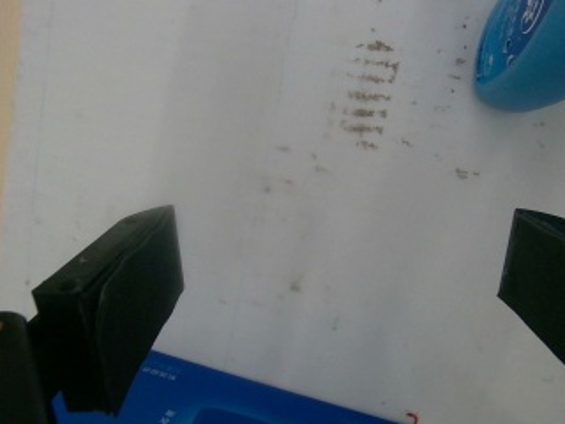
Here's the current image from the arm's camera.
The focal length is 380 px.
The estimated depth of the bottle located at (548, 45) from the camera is 6.0 in.
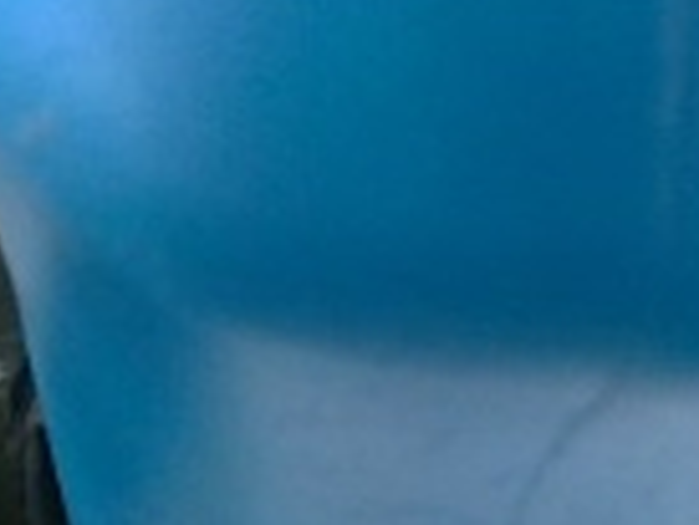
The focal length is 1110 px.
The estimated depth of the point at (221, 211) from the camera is 1.6 in.
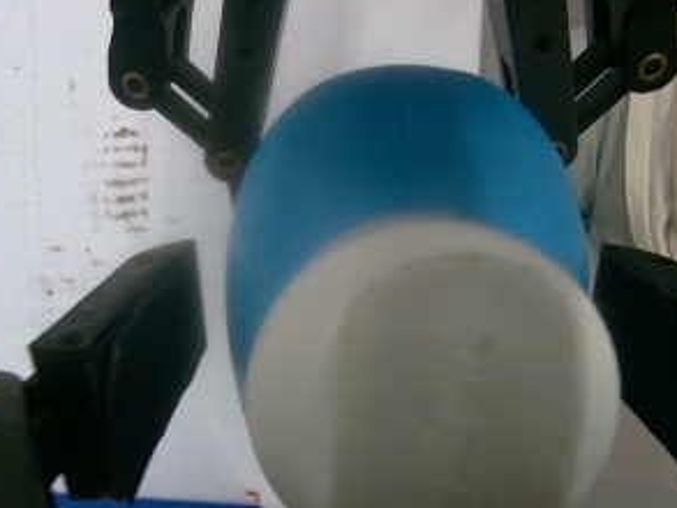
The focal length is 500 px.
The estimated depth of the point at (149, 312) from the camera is 3.7 in.
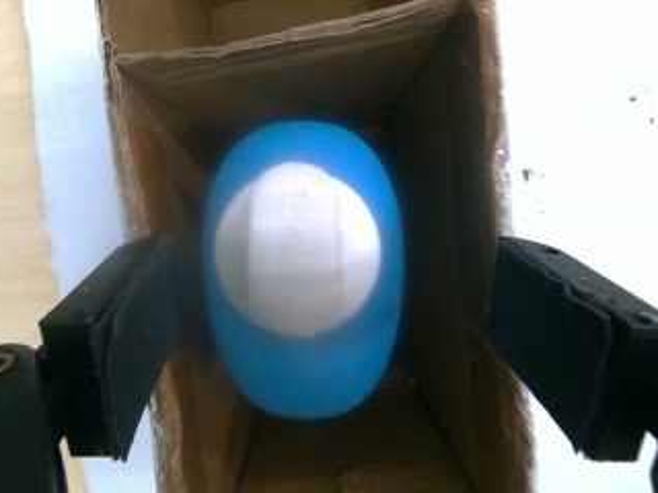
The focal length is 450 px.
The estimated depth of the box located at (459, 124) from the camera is 5.2 in.
